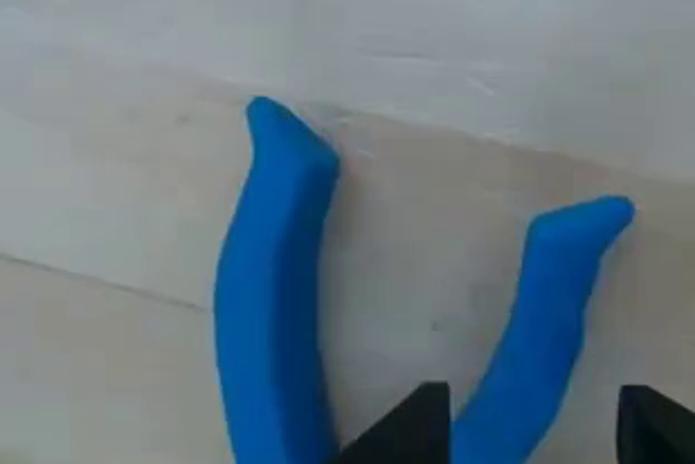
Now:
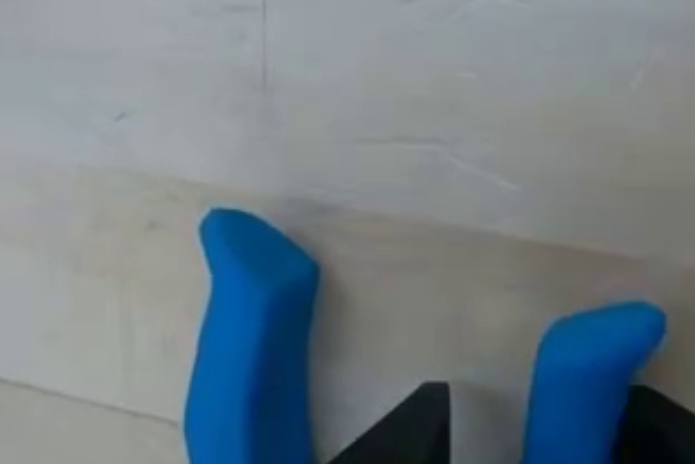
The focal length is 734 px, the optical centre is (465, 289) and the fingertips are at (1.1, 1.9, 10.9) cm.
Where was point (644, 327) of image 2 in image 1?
[616, 218]
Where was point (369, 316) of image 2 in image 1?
[378, 206]
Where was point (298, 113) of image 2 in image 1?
[328, 26]
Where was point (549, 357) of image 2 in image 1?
[535, 246]
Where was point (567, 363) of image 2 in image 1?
[550, 249]
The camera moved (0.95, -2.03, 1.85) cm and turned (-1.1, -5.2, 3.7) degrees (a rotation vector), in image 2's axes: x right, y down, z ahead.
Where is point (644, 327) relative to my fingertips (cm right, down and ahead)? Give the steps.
Same point in image 1: (616, 218)
Lens distortion: small
With the camera's turn undone = (616, 218) rotated by (1.1, 5.2, -3.7) degrees = (682, 190)
Shift in y = 190 - 327 = -137 px
Pixels from centre = 190 - 289 = -99 px
Depth = (focal length * move down - pixels from centre * move ahead) / shift = (734 * (-2.03) - (-99) * 1.85) / (-137) = (-1490.02 - (-183.15)) / (-137) = -1306.87 / (-137) = 9.5 cm
Right of the camera = (x - centre x) * depth / focal length = (644 - 465) * 9.5 / 734 = 2.3 cm
Down from the camera = (y - centre y) * depth / focal length = (327 - 289) * 9.5 / 734 = 0.5 cm
From the fingertips = (right, down, depth) - fingertips = (2.3, 0.5, 9.5) - (1.1, 1.9, 10.9) = (1.2, -1.4, -1.4) cm
Between the fingers? maybe
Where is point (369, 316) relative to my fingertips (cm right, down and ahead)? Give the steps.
Same point in image 1: (378, 206)
Lens distortion: small
With the camera's turn undone = (378, 206) rotated by (1.1, 5.2, -3.7) degrees = (439, 196)
Shift in y = 196 - 316 = -120 px
Pixels from centre = 196 - 289 = -93 px
Depth = (focal length * move down - pixels from centre * move ahead) / shift = (734 * (-2.03) - (-93) * 1.85) / (-120) = (-1490.02 - (-172.05)) / (-120) = -1317.97 / (-120) = 11.0 cm
Right of the camera = (x - centre x) * depth / focal length = (369 - 465) * 11.0 / 734 = -1.4 cm
Down from the camera = (y - centre y) * depth / focal length = (316 - 289) * 11.0 / 734 = 0.4 cm
From the fingertips = (right, down, depth) - fingertips = (-1.4, 0.4, 11.0) - (1.1, 1.9, 10.9) = (-2.5, -1.5, 0.1) cm
Between the fingers? maybe
